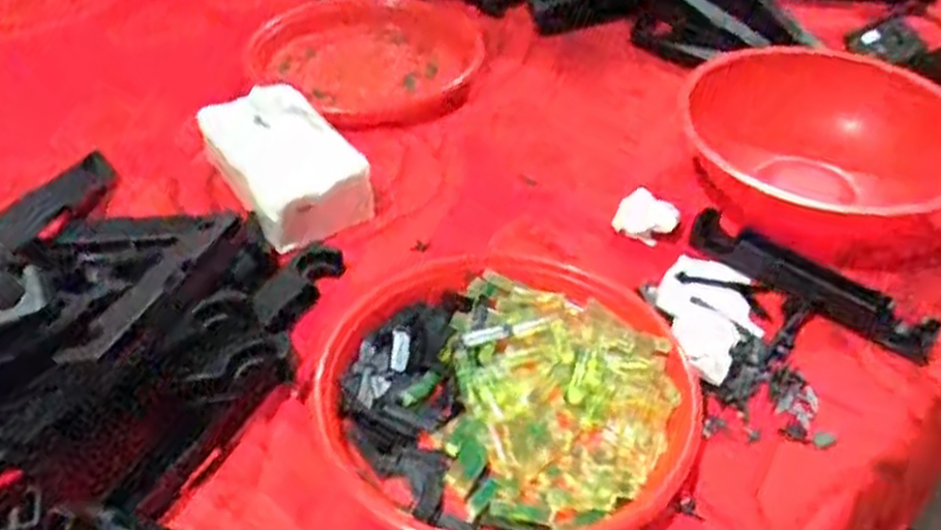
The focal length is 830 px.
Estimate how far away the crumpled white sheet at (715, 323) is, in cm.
63.2
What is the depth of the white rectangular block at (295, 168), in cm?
71.8
